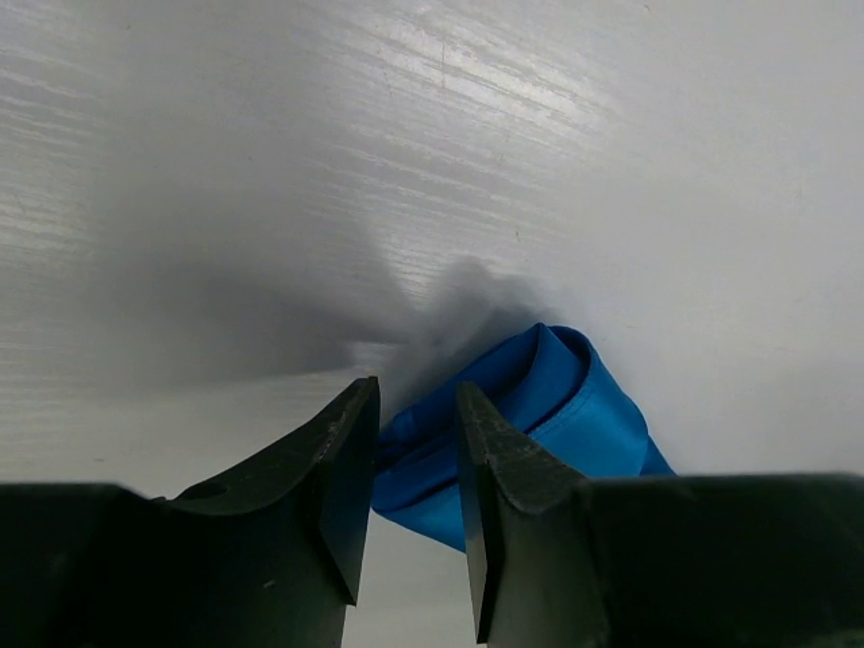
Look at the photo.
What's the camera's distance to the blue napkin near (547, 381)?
about 14.4 centimeters

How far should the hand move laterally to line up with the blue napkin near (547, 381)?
3.6 centimeters right

